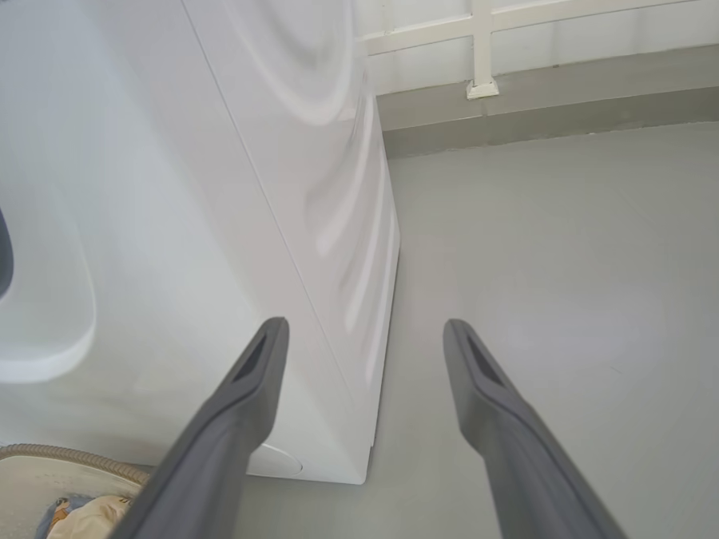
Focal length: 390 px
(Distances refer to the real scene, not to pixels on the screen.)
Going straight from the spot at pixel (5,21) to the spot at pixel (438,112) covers 96.2 cm.
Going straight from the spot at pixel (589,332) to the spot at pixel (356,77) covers 43.9 cm.
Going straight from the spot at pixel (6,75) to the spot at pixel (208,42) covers 8.0 cm.
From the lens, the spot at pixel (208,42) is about 18.5 cm away.
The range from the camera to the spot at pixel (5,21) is 13.5 cm.
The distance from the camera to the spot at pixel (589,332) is 51.8 cm.
